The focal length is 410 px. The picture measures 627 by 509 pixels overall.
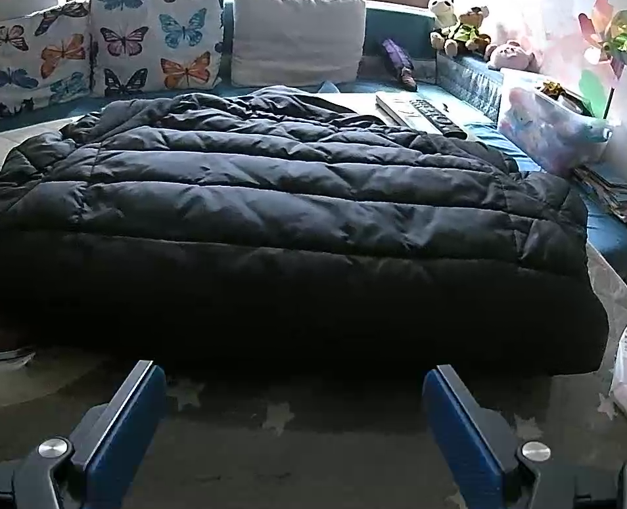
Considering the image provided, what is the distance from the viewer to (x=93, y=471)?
2.59 inches

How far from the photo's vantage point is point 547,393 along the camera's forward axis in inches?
9.85

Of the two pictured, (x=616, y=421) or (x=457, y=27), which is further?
(x=457, y=27)

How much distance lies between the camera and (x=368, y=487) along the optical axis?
0.201 meters

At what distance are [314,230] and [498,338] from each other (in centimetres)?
12.6

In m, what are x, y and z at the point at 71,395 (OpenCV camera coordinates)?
(-0.153, 0.090, 0.216)

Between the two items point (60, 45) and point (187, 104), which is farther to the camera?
point (60, 45)

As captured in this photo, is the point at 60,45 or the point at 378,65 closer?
the point at 60,45

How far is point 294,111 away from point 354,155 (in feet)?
0.379

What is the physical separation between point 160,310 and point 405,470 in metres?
0.167

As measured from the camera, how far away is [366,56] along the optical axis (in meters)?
1.725

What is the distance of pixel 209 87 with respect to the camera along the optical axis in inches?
60.41

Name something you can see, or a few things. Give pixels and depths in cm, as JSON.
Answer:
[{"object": "keyboard", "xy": [416, 111], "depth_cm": 59.9}]

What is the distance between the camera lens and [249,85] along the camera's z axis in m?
1.581

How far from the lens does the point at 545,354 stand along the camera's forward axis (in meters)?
0.225

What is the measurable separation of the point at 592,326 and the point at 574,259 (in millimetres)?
47

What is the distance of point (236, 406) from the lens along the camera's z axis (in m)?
0.232

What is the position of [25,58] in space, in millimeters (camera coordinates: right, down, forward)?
(-1189, -830, 1242)
